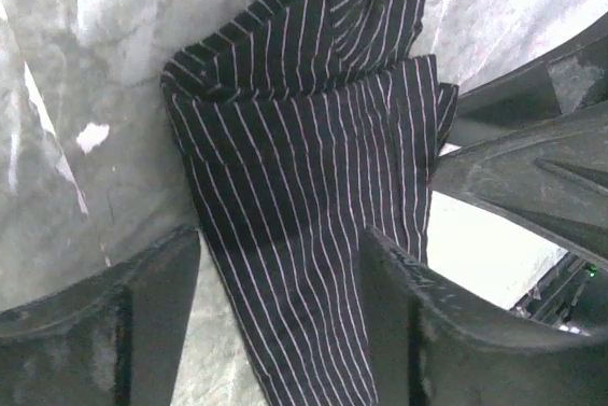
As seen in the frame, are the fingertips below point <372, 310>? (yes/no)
No
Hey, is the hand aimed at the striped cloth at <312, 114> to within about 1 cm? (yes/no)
No
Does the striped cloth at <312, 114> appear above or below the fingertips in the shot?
Above
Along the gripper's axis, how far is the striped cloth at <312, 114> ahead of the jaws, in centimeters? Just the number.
4
